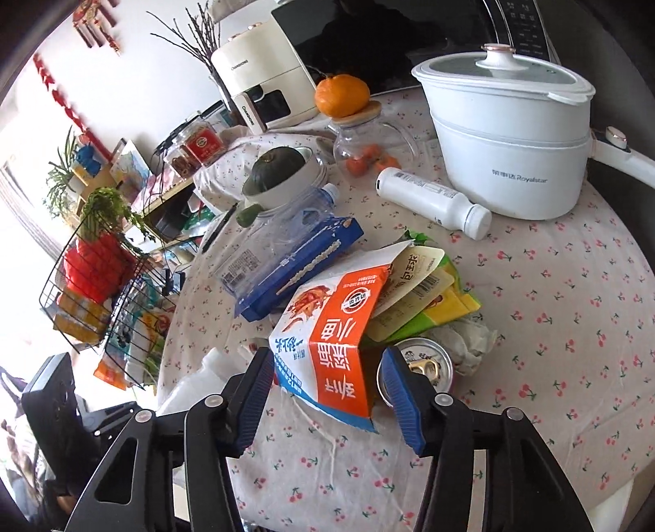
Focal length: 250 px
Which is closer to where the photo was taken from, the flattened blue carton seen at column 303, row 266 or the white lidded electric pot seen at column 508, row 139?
the white lidded electric pot
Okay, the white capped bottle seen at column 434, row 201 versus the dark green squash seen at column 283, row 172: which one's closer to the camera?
the white capped bottle
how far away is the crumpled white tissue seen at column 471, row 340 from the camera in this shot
about 166 mm
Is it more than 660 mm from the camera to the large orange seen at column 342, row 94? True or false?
false
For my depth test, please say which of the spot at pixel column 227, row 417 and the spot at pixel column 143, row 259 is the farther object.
the spot at pixel column 143, row 259
